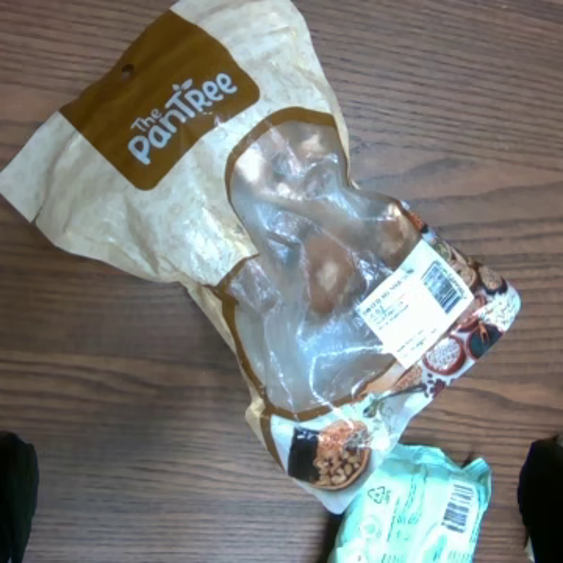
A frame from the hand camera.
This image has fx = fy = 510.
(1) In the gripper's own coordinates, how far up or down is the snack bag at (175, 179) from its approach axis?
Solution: Up: 21mm
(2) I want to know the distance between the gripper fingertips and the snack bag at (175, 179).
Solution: 133mm
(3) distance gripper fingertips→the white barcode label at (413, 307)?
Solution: 154mm
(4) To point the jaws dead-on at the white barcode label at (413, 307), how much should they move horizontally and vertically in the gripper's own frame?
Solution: Right: 65mm, then down: 40mm
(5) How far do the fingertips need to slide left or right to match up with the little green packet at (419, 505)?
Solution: Right: 75mm
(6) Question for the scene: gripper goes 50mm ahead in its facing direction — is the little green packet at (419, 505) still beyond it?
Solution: Yes
